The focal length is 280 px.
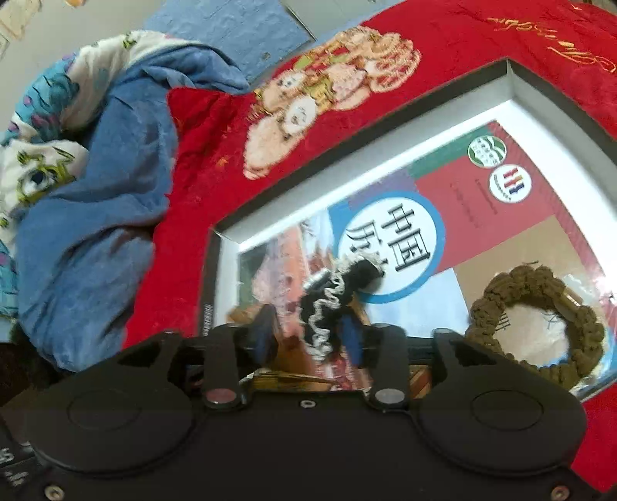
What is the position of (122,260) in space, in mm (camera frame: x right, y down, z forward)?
(-306, 30, 405)

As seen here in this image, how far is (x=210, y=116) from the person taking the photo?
53.1 centimetres

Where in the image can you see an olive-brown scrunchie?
(536, 320)

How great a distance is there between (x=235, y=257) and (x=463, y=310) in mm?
218

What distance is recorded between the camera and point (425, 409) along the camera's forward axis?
49 millimetres

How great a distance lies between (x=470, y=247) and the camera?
0.502 ft

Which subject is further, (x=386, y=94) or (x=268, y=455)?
(x=386, y=94)

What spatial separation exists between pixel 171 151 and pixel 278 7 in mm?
531

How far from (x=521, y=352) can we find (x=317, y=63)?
20.04 inches

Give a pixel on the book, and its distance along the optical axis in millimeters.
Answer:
(444, 231), 169 millimeters

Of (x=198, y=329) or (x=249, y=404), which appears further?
(x=198, y=329)

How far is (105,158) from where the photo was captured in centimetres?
47.7

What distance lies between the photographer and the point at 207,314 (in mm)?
238

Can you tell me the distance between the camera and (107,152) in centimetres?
48.0

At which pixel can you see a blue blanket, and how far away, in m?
[96, 193], 0.443 m

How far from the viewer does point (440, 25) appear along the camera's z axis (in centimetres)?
29.3

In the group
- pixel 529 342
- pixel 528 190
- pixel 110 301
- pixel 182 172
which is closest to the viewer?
pixel 529 342

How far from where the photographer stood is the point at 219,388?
0.058 m

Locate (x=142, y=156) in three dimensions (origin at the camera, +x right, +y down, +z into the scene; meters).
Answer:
(-0.350, -0.184, 0.522)

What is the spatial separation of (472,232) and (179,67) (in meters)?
0.674
